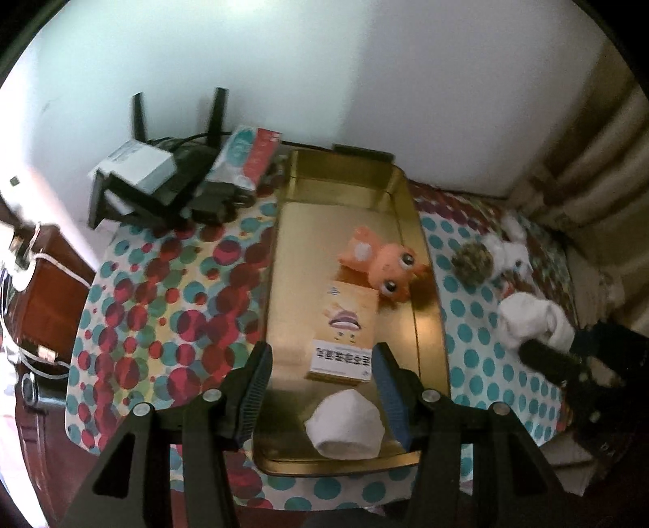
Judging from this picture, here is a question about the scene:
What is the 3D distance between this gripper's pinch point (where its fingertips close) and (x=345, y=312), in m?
0.082

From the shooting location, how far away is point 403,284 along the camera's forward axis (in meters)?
0.230

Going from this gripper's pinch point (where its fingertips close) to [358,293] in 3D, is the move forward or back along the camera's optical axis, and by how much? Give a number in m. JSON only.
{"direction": "forward", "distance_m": 0.089}

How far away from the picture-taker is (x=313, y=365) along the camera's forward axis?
0.607 feet

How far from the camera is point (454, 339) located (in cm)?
25.2

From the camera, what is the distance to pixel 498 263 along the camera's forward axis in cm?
28.2

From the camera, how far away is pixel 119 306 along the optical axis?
20.6 cm

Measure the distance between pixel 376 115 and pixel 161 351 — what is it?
40.0 centimetres

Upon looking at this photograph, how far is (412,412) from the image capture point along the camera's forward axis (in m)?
0.070

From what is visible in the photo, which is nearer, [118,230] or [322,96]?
[118,230]

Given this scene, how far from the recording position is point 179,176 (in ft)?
0.847

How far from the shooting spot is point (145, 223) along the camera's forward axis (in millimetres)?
244

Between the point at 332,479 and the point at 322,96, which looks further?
the point at 322,96

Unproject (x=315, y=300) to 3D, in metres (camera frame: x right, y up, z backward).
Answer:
(-0.005, -0.020, -0.246)

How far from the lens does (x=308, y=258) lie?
0.874 ft

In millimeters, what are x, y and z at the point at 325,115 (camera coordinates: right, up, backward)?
(8, 239, -303)

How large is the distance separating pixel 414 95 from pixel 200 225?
33.8cm

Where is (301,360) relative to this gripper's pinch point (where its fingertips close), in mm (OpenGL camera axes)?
(-17, -36, -86)

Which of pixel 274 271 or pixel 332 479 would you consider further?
pixel 274 271

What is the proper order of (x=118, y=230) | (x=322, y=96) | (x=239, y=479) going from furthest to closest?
(x=322, y=96) > (x=118, y=230) > (x=239, y=479)

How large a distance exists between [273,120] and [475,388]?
44.4 cm

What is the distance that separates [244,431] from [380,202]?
1.040 feet

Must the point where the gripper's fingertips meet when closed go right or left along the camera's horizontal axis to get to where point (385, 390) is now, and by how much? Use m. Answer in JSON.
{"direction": "right", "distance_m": 0.027}

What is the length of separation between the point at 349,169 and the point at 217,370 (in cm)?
28.3

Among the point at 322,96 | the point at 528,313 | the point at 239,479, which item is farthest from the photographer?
the point at 322,96

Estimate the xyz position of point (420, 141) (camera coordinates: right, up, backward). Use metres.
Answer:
(0.157, 0.221, -0.327)

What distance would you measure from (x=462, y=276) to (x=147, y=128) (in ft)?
1.733
